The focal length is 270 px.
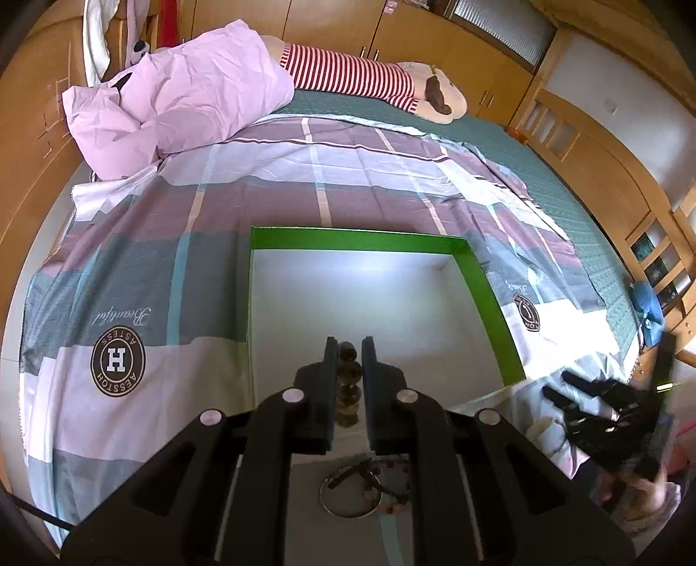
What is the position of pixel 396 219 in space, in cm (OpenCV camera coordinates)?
(8.2, -9.7, 43.9)

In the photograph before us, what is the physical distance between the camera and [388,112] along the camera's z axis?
79.3cm

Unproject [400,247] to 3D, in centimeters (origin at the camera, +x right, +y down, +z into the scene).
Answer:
(6.7, -3.7, 33.4)

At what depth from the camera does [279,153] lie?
1.566ft

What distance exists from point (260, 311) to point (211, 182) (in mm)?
259

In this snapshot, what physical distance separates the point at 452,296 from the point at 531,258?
0.917ft

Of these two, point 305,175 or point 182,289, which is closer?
point 182,289

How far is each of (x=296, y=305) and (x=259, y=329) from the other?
2.05 inches

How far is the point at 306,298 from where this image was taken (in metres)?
0.31

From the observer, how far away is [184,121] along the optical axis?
359 millimetres

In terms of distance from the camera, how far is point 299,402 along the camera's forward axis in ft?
0.24

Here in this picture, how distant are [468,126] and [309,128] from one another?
2.743ft

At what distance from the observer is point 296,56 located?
0.67 meters

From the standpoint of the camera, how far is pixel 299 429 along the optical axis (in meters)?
0.07

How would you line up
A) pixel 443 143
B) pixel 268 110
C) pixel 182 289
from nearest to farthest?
1. pixel 182 289
2. pixel 268 110
3. pixel 443 143

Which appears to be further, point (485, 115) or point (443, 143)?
point (485, 115)

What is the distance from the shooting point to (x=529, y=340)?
1.135ft
